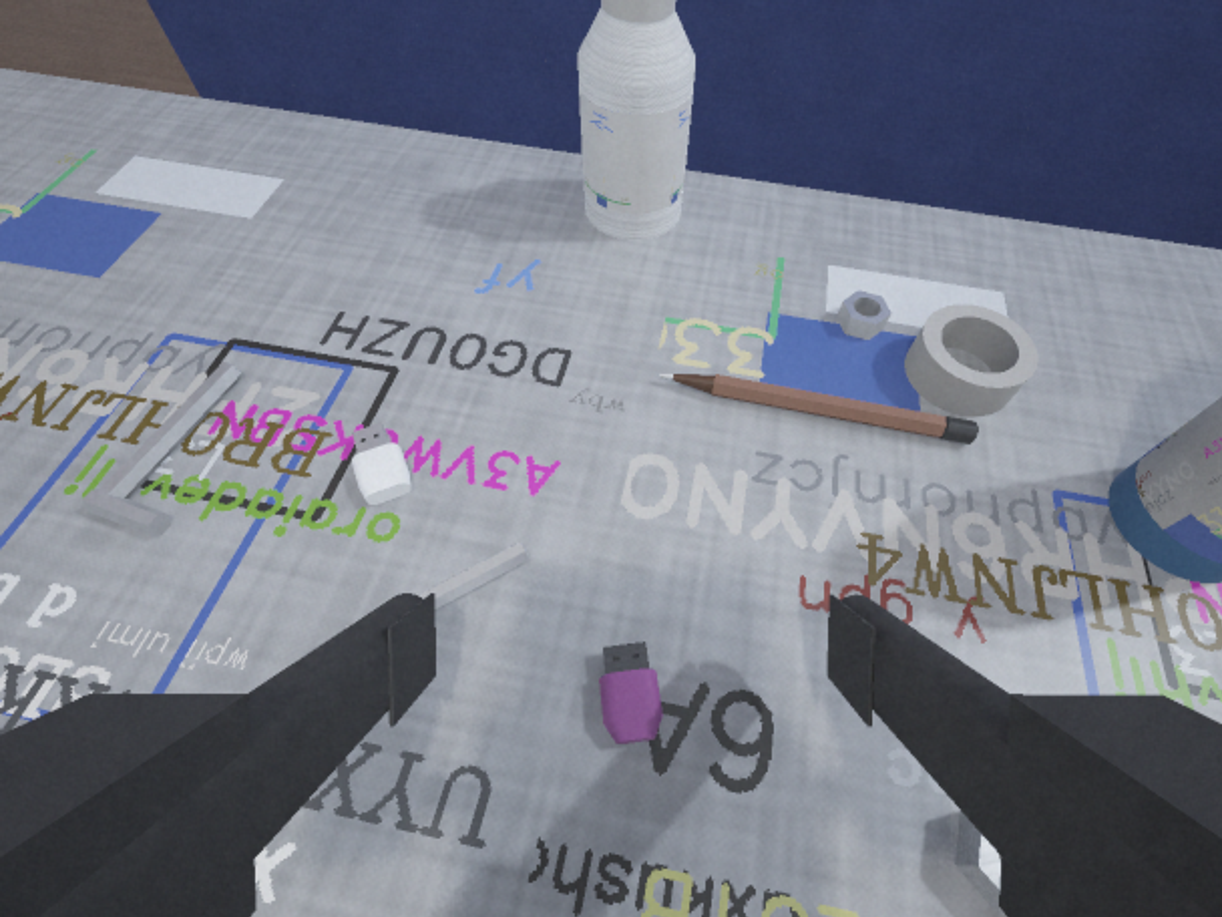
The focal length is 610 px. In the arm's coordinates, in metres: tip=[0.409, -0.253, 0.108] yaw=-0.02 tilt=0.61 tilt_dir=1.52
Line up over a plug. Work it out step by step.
Plug: pixel (630, 694)
Going straight down, the gripper lands at: (631, 660)
Offset right in the image ≈ -0.001 m
Offset up in the image ≈ -0.011 m
Image right, in the arm's axes = (cos(yaw), sin(yaw)) = (cos(-0.02), sin(-0.02)) = (1.000, -0.020)
Image up, in the arm's axes = (-sin(yaw), cos(yaw)) = (0.020, 1.000)
Move = offset right · image right + offset up · image up = -0.001 · (1.000, -0.020) + (-0.011) · (0.020, 1.000) = (-0.001, -0.011) m
Target = tip + move = (0.409, -0.253) + (-0.001, -0.011) = (0.408, -0.264) m
Distance to move = √((-0.001)² + (-0.011)²) = 0.011 m
Lined up already (within 0.02 m)? 0.011 < 0.02, so yes
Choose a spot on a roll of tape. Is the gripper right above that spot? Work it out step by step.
Roll of tape: pixel (977, 340)
Going straight down, the gripper lands at: (631, 660)
Offset right in the image ≈ 0.153 m
Offset up in the image ≈ 0.142 m
Image right, in the arm's axes = (cos(yaw), sin(yaw)) = (cos(-0.02), sin(-0.02)) = (1.000, -0.020)
Image up, in the arm's axes = (-sin(yaw), cos(yaw)) = (0.020, 1.000)
Move = offset right · image right + offset up · image up = 0.153 · (1.000, -0.020) + 0.142 · (0.020, 1.000) = (0.156, 0.139) m
Target = tip + move = (0.409, -0.253) + (0.156, 0.139) = (0.565, -0.114) m
Distance to move = √(0.156² + 0.139²) = 0.209 m
Lined up (within 0.02 m)? 0.209 ≥ 0.02, so no
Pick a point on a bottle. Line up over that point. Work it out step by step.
Bottle: pixel (636, 117)
Going straight down, the gripper lands at: (631, 660)
Offset right in the image ≈ 0.000 m
Offset up in the image ≈ 0.214 m
Image right, in the arm's axes = (cos(yaw), sin(yaw)) = (cos(-0.02), sin(-0.02)) = (1.000, -0.020)
Image up, in the arm's axes = (-sin(yaw), cos(yaw)) = (0.020, 1.000)
Move = offset right · image right + offset up · image up = 0.000 · (1.000, -0.020) + 0.214 · (0.020, 1.000) = (0.004, 0.214) m
Target = tip + move = (0.409, -0.253) + (0.004, 0.214) = (0.413, -0.039) m
Distance to move = √(0.004² + 0.214²) = 0.214 m
Lined up already (within 0.02 m)? 0.214 ≥ 0.02, so no
